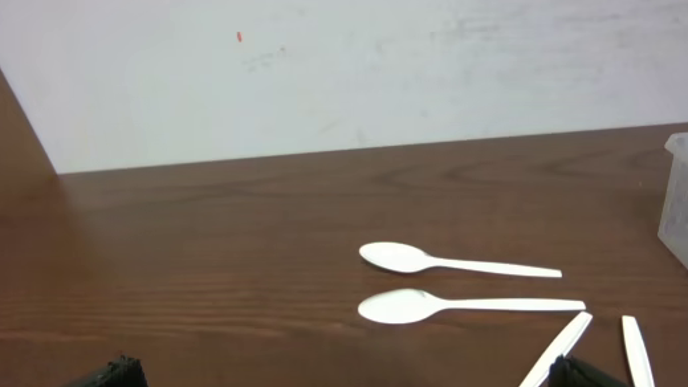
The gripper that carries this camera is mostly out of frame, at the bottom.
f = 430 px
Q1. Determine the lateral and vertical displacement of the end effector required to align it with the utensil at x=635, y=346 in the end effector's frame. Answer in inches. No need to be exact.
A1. right by 8 in; down by 5 in

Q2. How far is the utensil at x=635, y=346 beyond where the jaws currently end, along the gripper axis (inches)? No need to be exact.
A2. 6 in

